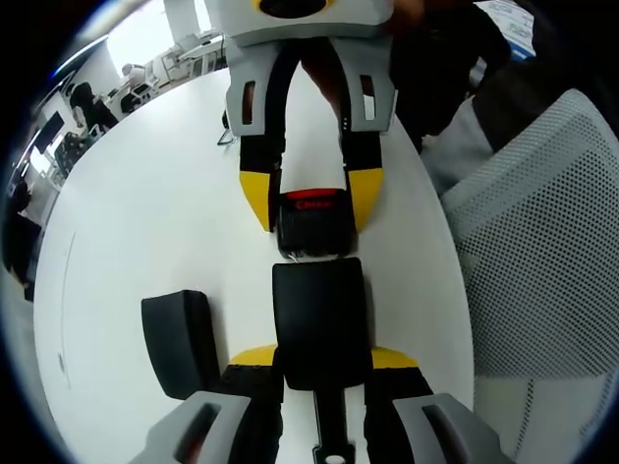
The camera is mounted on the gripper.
the spot at pixel [422, 183] distance to camera: 16.9 cm
closest between the spot at pixel [248, 228] and the spot at pixel [215, 342]: the spot at pixel [215, 342]
camera range to the spot at pixel [286, 240]: 12.8 cm
depth at the spot at pixel [252, 311]: 13.2 cm
